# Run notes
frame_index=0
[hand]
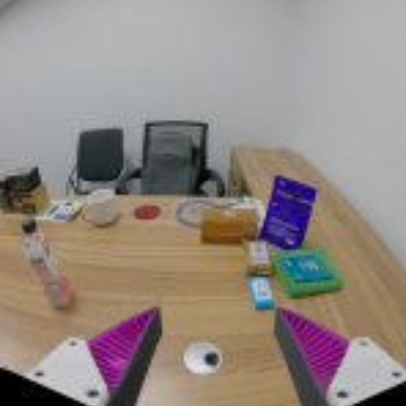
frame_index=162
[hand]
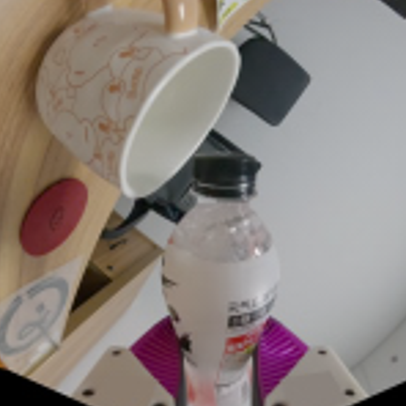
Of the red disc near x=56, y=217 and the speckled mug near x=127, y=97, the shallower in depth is the speckled mug.
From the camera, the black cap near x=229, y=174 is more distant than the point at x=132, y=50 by 0.8 inches.
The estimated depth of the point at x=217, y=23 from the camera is 7.8 inches.
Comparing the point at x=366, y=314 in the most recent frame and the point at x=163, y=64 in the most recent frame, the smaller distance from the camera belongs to the point at x=163, y=64 in the most recent frame.
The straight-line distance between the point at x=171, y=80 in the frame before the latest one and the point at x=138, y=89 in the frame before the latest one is 10.4 inches.
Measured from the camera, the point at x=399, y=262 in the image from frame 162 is 48.6 inches away.
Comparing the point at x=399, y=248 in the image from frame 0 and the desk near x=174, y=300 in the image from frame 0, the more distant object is the point at x=399, y=248 in the image from frame 0.
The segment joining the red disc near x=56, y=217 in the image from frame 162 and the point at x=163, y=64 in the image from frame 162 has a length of 7.5 inches.
